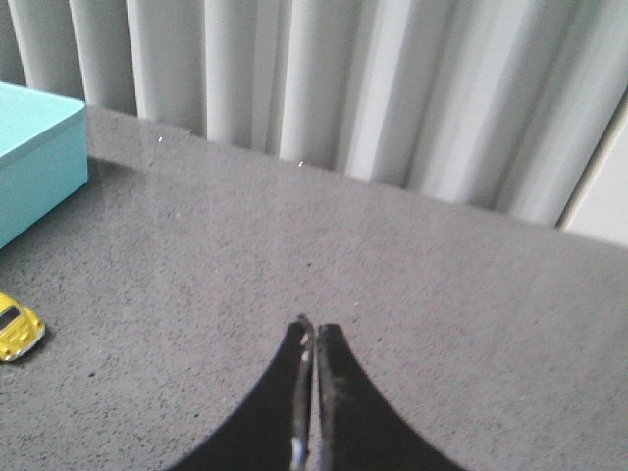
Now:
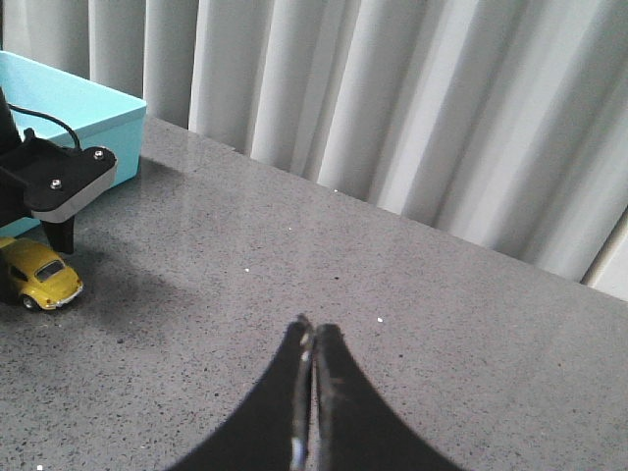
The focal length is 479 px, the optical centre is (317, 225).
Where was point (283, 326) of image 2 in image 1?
[258, 328]
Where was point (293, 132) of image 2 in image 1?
[249, 107]
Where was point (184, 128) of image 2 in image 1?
[134, 115]
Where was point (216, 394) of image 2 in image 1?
[196, 415]
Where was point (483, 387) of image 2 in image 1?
[462, 359]
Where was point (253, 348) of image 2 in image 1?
[230, 358]
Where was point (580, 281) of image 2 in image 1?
[555, 224]
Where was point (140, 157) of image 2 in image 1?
[90, 159]
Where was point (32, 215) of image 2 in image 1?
moved
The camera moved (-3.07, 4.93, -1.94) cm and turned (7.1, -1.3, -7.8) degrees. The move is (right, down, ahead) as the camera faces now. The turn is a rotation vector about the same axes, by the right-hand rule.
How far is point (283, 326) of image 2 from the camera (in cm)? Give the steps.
Match in image 1: (258, 328)
Lens distortion: small
Without the rotation = (258, 328) rotated by (-7.1, 1.3, 7.8) degrees = (249, 383)
Shift in y = 383 - 326 = 57 px
Pixels from centre = 383 - 225 = 158 px
Depth = (focal length · move down - pixels from centre · move ahead) / shift = (479 · 4.93 - 158 · (-1.94)) / 57 = (2361.47 - (-306.52)) / 57 = 2667.99 / 57 = 46.8 cm
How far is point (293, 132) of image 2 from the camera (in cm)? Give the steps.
Match in image 1: (249, 107)
Lens distortion: small
Without the rotation = (249, 107) rotated by (-7.1, 1.3, 7.8) degrees = (274, 161)
Shift in y = 161 - 132 = 29 px
Pixels from centre = 161 - 225 = -64 px
Depth = (focal length · move down - pixels from centre · move ahead) / shift = (479 · 4.93 - (-64) · (-1.94)) / 29 = (2361.47 - 124.16) / 29 = 2237.31 / 29 = 77.1 cm
